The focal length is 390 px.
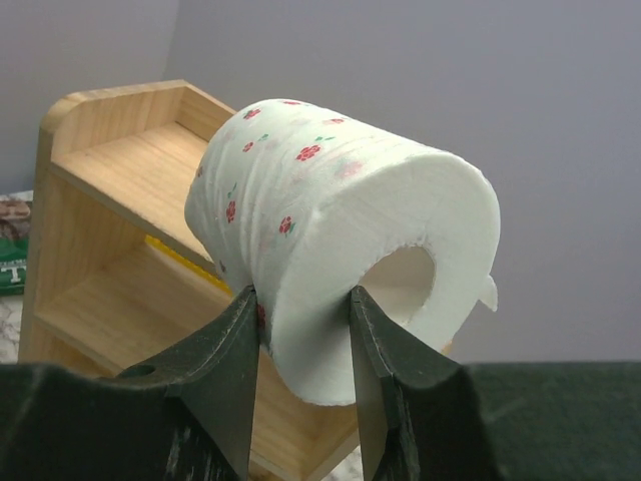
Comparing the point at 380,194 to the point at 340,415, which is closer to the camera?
the point at 380,194

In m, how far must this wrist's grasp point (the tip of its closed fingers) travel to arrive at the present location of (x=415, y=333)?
0.052

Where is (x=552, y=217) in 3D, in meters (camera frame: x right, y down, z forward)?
(0.401, -0.043, 0.682)

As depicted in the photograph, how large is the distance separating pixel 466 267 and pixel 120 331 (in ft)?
1.521

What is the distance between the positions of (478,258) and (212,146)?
0.134 m

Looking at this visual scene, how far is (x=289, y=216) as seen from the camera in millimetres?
124

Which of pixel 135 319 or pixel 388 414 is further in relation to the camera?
pixel 135 319

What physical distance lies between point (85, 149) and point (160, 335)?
25.0cm

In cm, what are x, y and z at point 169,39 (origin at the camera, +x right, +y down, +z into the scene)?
(-37.8, -50.0, 96.0)

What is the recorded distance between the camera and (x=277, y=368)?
0.134 meters

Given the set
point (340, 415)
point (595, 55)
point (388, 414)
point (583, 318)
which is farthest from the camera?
point (583, 318)

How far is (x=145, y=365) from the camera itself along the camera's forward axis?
0.078 m

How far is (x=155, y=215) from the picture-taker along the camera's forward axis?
13.92 inches

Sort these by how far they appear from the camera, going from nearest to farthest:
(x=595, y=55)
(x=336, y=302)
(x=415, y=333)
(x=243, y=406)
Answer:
(x=243, y=406)
(x=336, y=302)
(x=415, y=333)
(x=595, y=55)

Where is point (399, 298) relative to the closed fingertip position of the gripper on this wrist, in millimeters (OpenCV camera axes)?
(38, 3, 15)

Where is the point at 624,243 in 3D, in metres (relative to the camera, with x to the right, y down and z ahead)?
(0.496, 0.001, 0.640)

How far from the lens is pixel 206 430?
7.1 cm

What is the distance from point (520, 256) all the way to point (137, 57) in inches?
37.31

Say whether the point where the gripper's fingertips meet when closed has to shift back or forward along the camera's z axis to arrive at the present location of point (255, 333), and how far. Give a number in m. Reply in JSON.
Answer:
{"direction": "back", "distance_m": 0.027}

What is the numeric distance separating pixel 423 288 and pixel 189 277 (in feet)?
1.694

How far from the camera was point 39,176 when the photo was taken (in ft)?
1.177

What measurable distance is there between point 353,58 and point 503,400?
2.722ft

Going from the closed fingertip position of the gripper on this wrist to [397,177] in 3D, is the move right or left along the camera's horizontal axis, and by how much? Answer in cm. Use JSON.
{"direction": "right", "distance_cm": 2.9}

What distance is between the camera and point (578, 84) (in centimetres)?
61.3

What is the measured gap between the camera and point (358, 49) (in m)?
0.760

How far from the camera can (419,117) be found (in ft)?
2.436

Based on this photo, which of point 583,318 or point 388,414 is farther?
point 583,318
